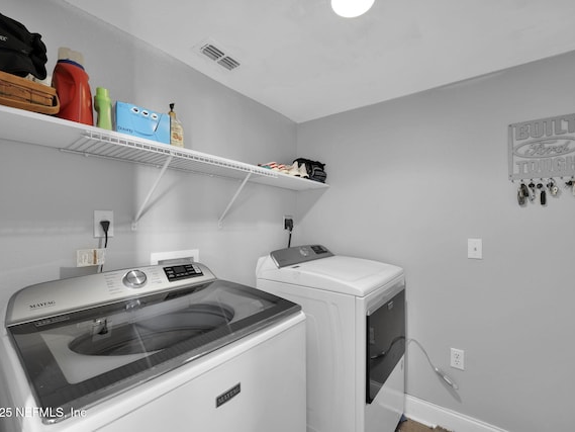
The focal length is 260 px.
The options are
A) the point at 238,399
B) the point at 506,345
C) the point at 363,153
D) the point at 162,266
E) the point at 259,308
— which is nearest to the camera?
the point at 238,399

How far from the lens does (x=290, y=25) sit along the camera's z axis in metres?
1.40

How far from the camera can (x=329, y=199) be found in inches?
97.2

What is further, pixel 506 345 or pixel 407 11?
pixel 506 345

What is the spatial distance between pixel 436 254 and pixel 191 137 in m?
1.92

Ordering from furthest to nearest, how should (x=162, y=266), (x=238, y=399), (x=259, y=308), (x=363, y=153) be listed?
(x=363, y=153)
(x=162, y=266)
(x=259, y=308)
(x=238, y=399)

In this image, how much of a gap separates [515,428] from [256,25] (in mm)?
2887

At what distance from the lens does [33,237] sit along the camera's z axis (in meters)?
1.17

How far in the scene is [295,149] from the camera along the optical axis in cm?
274

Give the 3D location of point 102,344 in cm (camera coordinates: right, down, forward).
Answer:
(-59, 41, 88)

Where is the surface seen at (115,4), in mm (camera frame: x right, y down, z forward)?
(-813, -1005, 1291)

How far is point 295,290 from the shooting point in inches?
66.6

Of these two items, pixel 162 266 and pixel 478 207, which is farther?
pixel 478 207

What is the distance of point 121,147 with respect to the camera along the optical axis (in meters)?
1.23

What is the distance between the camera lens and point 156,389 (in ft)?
2.32

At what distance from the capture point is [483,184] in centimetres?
176

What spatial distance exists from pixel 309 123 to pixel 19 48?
2097 millimetres

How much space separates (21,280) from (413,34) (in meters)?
2.22

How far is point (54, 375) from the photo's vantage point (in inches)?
25.5

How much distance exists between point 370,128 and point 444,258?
47.7 inches

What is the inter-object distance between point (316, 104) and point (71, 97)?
1.73 m

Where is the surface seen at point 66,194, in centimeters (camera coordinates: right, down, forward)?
(-101, -10, 125)

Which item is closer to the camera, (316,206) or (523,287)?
(523,287)
